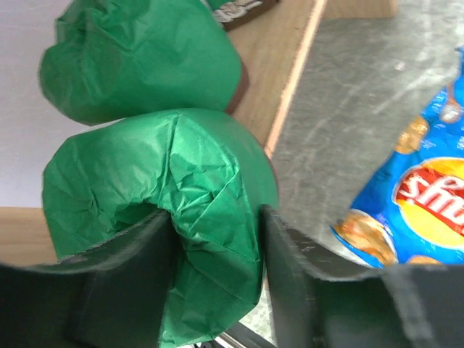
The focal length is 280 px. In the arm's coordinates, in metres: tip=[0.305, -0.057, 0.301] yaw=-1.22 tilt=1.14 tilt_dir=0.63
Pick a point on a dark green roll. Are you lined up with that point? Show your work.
Dark green roll: pixel (167, 188)
Spot straight below the gripper: (219, 209)
Gap right in the picture ≈ 0.002 m
Gap up in the picture ≈ 0.006 m
Picture right, in the arm's axes = (cos(yaw), sin(yaw)) = (cos(-1.22), sin(-1.22)) = (0.344, -0.939)
Picture up, in the arm's axes = (-sin(yaw), cos(yaw)) = (0.939, 0.344)
Move = gap right × picture right + gap up × picture up = 0.002 × (0.344, -0.939) + 0.006 × (0.939, 0.344) = (0.006, 0.000) m
New position = tip + move = (0.305, -0.057) + (0.006, 0.000) = (0.311, -0.057) m
Length of the move = √(0.006² + 0.000²) = 0.006 m
Lined up (within 0.02 m)? 0.006 < 0.02, so yes
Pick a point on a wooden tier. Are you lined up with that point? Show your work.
Wooden tier: pixel (269, 80)
Spot straight below the gripper: (219, 209)
Gap right in the picture ≈ -0.003 m
Gap up in the picture ≈ 0.111 m
Picture right, in the arm's axes = (cos(yaw), sin(yaw)) = (cos(-1.22), sin(-1.22)) = (0.344, -0.939)
Picture up, in the arm's axes = (-sin(yaw), cos(yaw)) = (0.939, 0.344)
Move = gap right × picture right + gap up × picture up = -0.003 × (0.344, -0.939) + 0.111 × (0.939, 0.344) = (0.103, 0.041) m
New position = tip + move = (0.305, -0.057) + (0.103, 0.041) = (0.408, -0.016) m
Length of the move = √(0.103² + 0.041²) = 0.111 m
Lined up (within 0.02 m)? 0.111 ≥ 0.02, so no
